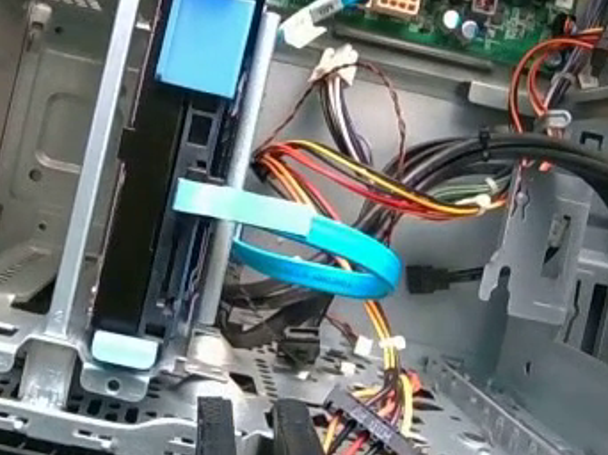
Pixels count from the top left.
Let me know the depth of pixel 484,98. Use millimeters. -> Depth: 338 millimeters.
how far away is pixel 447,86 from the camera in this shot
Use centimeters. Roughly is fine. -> Pixel 447,86 sits about 34 centimeters away.
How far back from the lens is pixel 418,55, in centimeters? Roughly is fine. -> Its depth is about 34 centimeters.
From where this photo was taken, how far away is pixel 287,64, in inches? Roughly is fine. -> I'd estimate 13 inches.
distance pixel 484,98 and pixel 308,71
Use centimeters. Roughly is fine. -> approx 8 centimeters
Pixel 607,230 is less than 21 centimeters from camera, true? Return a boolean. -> false
